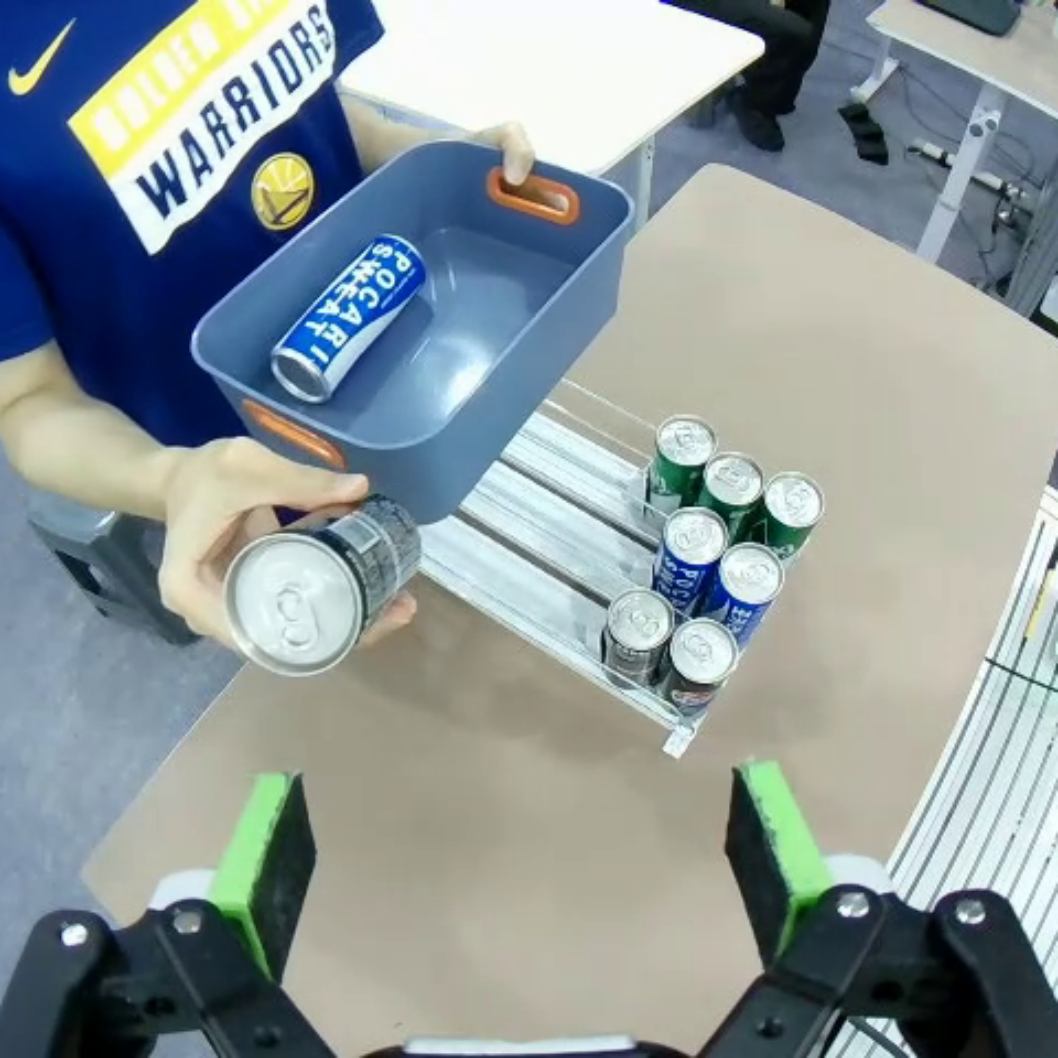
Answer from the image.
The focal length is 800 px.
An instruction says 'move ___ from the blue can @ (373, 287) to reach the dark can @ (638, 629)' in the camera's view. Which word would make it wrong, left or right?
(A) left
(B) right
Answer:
A
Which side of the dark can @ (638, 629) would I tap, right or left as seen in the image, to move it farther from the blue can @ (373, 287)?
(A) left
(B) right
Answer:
A
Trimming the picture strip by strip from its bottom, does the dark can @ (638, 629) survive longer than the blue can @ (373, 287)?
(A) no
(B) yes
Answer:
A
